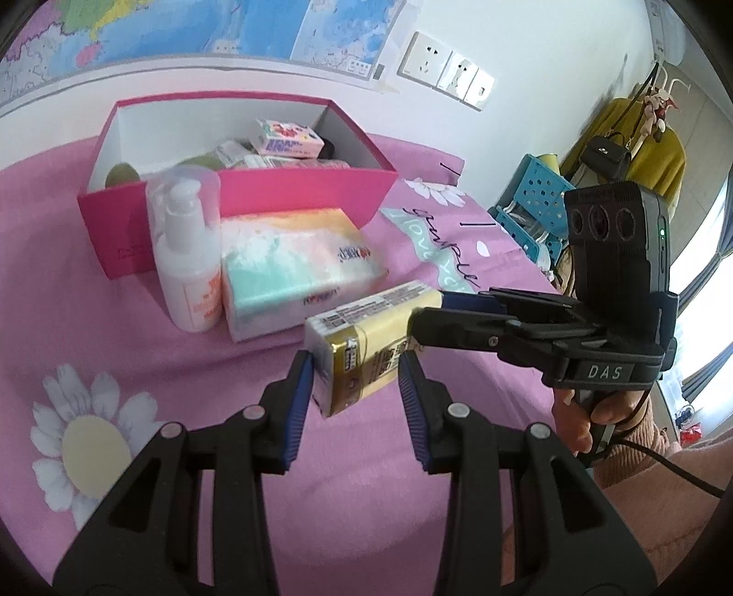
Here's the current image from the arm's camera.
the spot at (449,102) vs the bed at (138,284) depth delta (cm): 25.2
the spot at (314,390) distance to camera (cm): 12.5
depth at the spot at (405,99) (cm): 40.4
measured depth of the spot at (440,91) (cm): 41.0
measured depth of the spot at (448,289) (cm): 32.2
